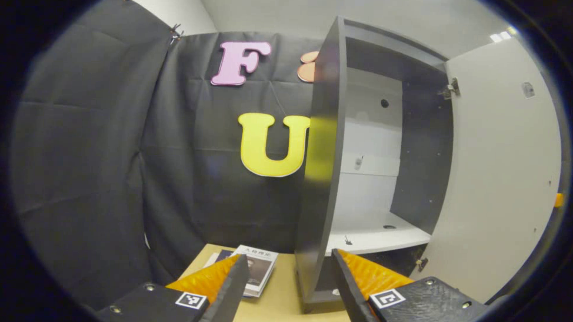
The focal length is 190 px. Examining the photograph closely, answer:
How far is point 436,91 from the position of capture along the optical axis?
1.421 feet

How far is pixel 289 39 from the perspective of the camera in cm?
89.8

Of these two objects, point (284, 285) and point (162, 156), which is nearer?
point (284, 285)

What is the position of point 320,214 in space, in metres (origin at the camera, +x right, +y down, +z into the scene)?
(0.078, 0.137, 0.405)

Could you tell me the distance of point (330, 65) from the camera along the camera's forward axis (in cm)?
40.5

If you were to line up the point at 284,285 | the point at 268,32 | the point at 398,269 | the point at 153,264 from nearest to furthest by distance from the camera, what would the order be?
1. the point at 398,269
2. the point at 284,285
3. the point at 153,264
4. the point at 268,32

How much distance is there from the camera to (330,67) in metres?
0.408

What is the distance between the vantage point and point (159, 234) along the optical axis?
77.6 centimetres

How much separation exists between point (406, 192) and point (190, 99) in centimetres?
107.8

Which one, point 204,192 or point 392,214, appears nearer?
point 392,214

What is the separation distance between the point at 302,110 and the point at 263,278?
834 mm

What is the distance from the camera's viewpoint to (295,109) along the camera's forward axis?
2.884ft

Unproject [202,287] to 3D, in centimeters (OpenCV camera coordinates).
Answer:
(-5.3, 8.9, 8.2)

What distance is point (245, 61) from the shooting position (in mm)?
859

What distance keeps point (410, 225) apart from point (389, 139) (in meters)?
0.388

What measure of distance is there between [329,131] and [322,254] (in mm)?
315

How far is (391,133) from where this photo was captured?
670 millimetres

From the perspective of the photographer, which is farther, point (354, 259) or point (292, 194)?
point (292, 194)

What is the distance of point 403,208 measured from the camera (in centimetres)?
59.5

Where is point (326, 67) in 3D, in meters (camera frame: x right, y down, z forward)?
(0.111, -0.296, 0.453)

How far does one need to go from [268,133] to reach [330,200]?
1.904ft

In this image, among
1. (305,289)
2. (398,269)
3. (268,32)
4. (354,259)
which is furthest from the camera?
(268,32)

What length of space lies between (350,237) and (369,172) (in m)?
0.315
